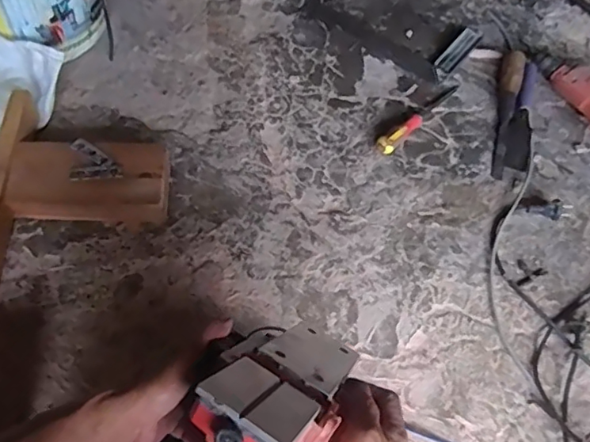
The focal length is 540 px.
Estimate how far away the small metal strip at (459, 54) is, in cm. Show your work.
Edge pixels: (478, 30), (435, 76)
Actual span parallel to the image plane ≈ 12.4 cm
Span in pixels = √((478 − 435)² + (76 − 30)²) = 63 px
Depth = focal length × actual span / span in pixels = 540 × 12.4 / 63 = 106.3 cm
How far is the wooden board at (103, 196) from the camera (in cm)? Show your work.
Edge pixels: (8, 179), (170, 186)
Actual span parallel to the image plane ≈ 26.6 cm
Span in pixels = √((170 − 8)² + (186 − 179)²) = 162 px
Depth = focal length × actual span / span in pixels = 540 × 26.6 / 162 = 88.7 cm
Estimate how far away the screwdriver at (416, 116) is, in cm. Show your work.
Edge pixels: (378, 150), (457, 85)
Actual span parallel to the image plane ≈ 18.6 cm
Span in pixels = √((457 − 378)² + (150 − 85)²) = 102 px
Depth = focal length × actual span / span in pixels = 540 × 18.6 / 102 = 98.5 cm
